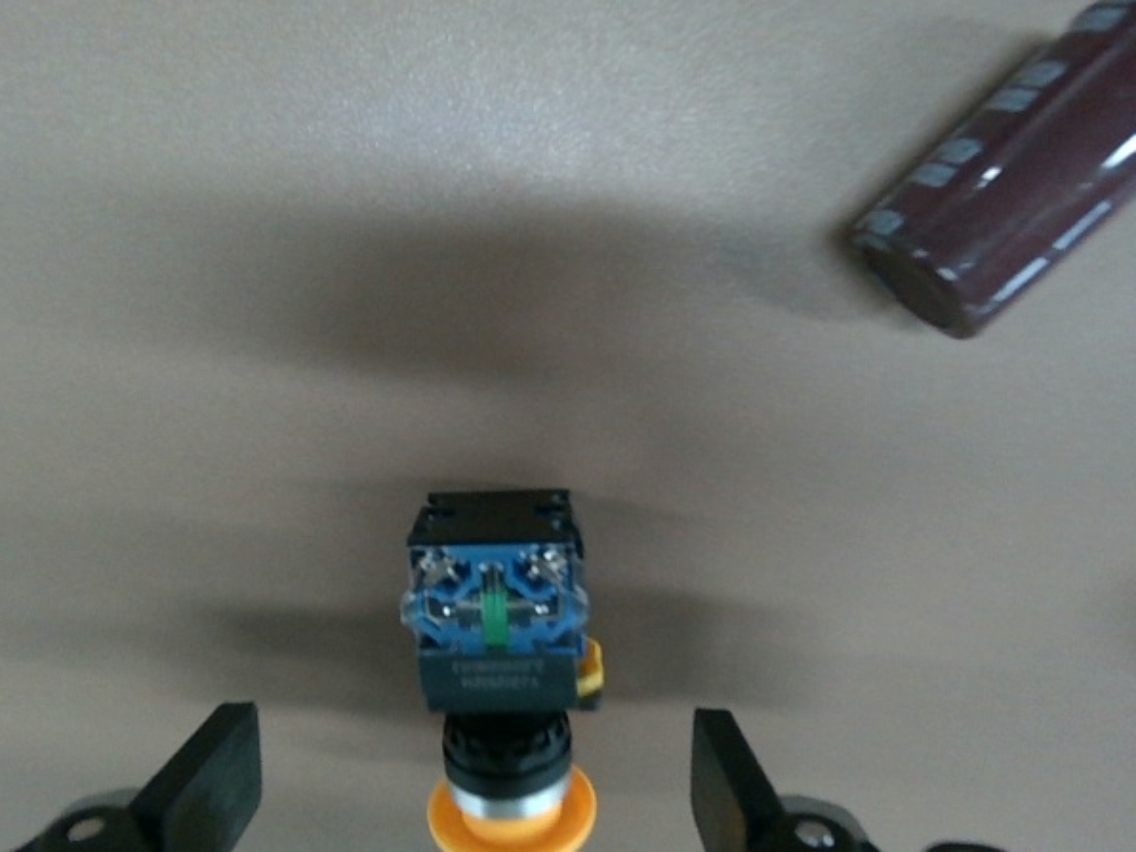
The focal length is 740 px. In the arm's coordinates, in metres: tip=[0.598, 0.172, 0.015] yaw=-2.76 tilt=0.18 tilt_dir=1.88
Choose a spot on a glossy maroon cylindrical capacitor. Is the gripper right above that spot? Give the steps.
Glossy maroon cylindrical capacitor: pixel (1003, 197)
Spot straight below the gripper: (482, 725)
Offset right in the image ~ 0.091 m
Offset up in the image ~ 0.110 m
Image right, in the arm's axes = (cos(yaw), sin(yaw)) = (cos(-2.76), sin(-2.76)) = (-0.928, -0.372)
Image up, in the arm's axes = (-sin(yaw), cos(yaw)) = (0.372, -0.928)
Move = offset right * image right + offset up * image up = 0.091 * (-0.928, -0.372) + 0.110 * (0.372, -0.928) = (-0.044, -0.136) m
New position = tip + move = (0.598, 0.172) + (-0.044, -0.136) = (0.554, 0.036) m
Distance to move = sqrt((-0.044)**2 + (-0.136)**2) = 0.143 m
Lined up (within 0.02 m)? 0.143 >= 0.02, so no
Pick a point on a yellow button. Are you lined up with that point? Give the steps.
Yellow button: pixel (494, 690)
Spot straight below the gripper: (482, 725)
Offset right in the image ~ 0.004 m
Offset up in the image ~ 0.016 m
Image right, in the arm's axes = (cos(yaw), sin(yaw)) = (cos(-2.76), sin(-2.76)) = (-0.928, -0.372)
Image up, in the arm's axes = (-sin(yaw), cos(yaw)) = (0.372, -0.928)
Move = offset right * image right + offset up * image up = 0.004 * (-0.928, -0.372) + 0.016 * (0.372, -0.928) = (0.002, -0.016) m
New position = tip + move = (0.598, 0.172) + (0.002, -0.016) = (0.600, 0.156) m
Distance to move = sqrt(0.002**2 + (-0.016)**2) = 0.016 m
Lined up (within 0.02 m)? 0.016 < 0.02, so yes
